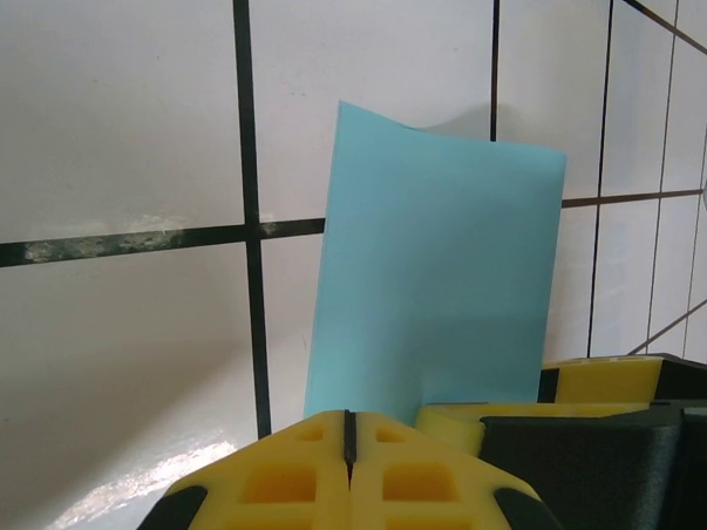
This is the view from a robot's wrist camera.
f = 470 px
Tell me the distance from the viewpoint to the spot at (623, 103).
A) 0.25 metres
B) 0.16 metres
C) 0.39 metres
A) 0.25 metres
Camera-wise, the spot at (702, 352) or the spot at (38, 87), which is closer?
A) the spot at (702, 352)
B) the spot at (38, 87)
B) the spot at (38, 87)
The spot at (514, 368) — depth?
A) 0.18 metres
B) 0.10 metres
A) 0.18 metres
